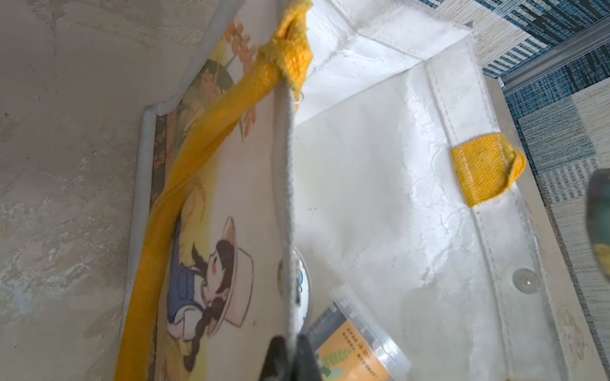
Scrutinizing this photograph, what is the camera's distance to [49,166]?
0.257m

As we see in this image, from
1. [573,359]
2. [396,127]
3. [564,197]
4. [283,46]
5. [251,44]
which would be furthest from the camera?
[564,197]

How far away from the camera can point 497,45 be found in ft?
2.231

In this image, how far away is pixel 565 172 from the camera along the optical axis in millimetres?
709

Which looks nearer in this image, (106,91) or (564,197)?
(106,91)

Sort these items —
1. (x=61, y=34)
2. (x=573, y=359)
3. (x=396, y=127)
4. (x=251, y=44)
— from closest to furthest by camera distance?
1. (x=251, y=44)
2. (x=396, y=127)
3. (x=61, y=34)
4. (x=573, y=359)

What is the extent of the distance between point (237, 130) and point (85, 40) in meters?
0.274

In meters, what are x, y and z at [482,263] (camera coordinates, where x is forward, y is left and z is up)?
(0.240, -0.122, -0.046)

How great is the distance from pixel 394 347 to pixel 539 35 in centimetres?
71.5

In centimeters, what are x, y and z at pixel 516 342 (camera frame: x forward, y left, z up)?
(22.7, -13.5, -9.0)

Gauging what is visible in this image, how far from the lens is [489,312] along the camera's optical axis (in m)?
0.237

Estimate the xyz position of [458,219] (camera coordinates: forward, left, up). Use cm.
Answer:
(24.6, -10.9, -1.9)

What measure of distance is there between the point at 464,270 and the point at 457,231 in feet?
0.083

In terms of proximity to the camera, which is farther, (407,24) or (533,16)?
(533,16)

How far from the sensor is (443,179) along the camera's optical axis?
24.4 centimetres

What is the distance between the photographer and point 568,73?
70.7 centimetres

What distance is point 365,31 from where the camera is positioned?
0.180 m

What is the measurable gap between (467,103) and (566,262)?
664mm

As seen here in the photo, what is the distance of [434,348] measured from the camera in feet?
0.793

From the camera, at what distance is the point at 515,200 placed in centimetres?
23.0

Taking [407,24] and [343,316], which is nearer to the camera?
[407,24]

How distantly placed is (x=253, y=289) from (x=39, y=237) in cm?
22.7

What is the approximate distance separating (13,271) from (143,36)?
0.230 m
